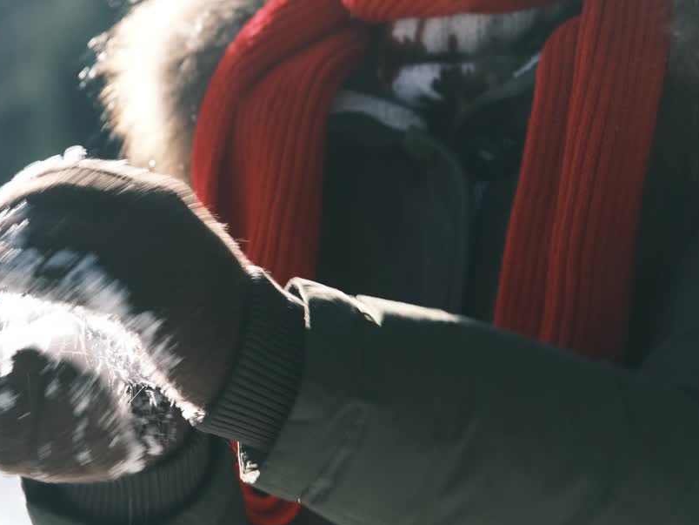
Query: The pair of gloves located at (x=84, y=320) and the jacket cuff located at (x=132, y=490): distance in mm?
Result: Around 194 millimeters.
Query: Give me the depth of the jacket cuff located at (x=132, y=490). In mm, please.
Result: Around 793 millimeters.
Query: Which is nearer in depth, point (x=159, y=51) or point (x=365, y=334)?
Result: Point (x=365, y=334).
